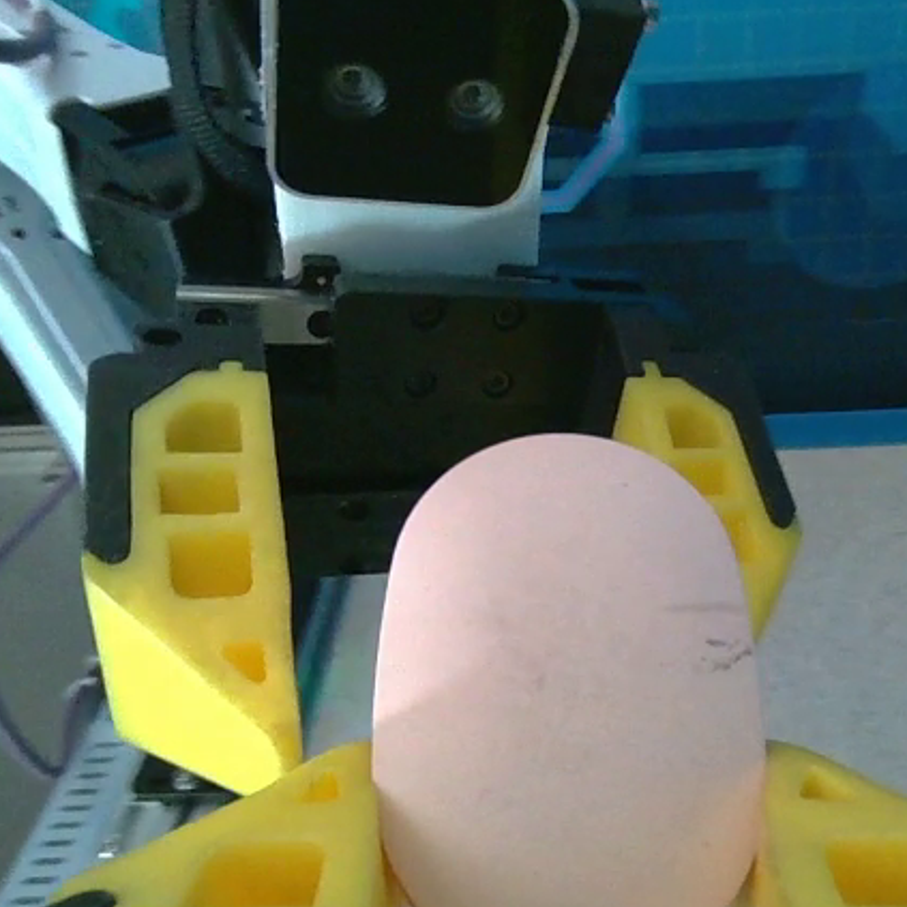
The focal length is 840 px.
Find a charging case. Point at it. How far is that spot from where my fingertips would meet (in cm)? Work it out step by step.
Where the fingertips would meet: pixel (575, 800), depth ~ 9.3 cm
Charging case: pixel (564, 695), depth ~ 8.5 cm
Forward = object depth - fingertip depth = 8.5 - 9.3 = -0.8 cm
Right of the fingertips ~ -0.1 cm
Down from the fingertips ~ -1.4 cm
Straight-line distance = sqrt(forward**2 + right**2 + down**2) = sqrt((-0.8)**2 + (-0.1)**2 + (-1.4)**2) = 1.6 cm
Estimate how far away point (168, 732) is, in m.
0.116
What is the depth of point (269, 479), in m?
0.125
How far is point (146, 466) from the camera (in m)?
0.121
